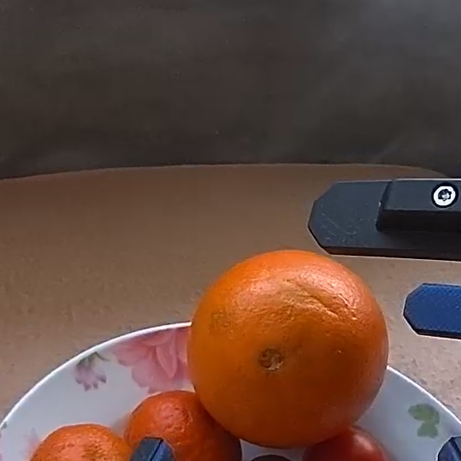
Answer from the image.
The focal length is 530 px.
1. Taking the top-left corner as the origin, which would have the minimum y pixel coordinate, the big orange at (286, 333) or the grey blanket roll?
The grey blanket roll.
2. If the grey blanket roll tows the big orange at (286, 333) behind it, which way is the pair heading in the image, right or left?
Left.
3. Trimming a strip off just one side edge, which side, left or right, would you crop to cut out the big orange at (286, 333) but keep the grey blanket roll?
Right.
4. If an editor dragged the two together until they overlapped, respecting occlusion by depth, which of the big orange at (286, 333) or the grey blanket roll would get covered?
The grey blanket roll.
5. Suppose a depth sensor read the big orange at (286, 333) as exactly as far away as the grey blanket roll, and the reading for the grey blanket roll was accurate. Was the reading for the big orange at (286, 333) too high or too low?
Too high.
